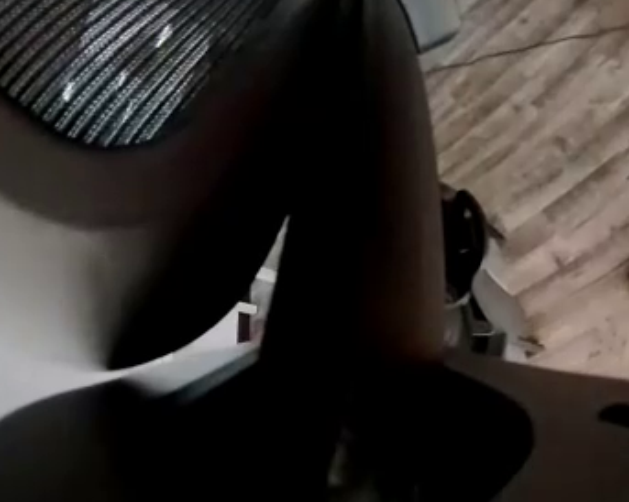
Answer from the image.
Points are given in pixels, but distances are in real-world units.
Pixel x=486, y=4 lies at a distance from pixel x=538, y=147 of about 103.3 centimeters.
Measured point to point, pixel x=536, y=310 and pixel x=507, y=52 are 113.0 centimeters apart.
Measured from the camera, pixel x=536, y=310 is 76.7 centimeters away.
From where the picture was taken, pixel x=463, y=44 is about 110.3 centimeters away.
Looking through the camera, pixel x=486, y=4 is about 101.0 centimeters away.
The segment joining pixel x=536, y=99 and pixel x=463, y=44 has a length of 60.1 centimeters.
The scene depth at pixel x=468, y=85 is 105.0 centimeters.
The depth of pixel x=507, y=52 is 90.4 centimeters.
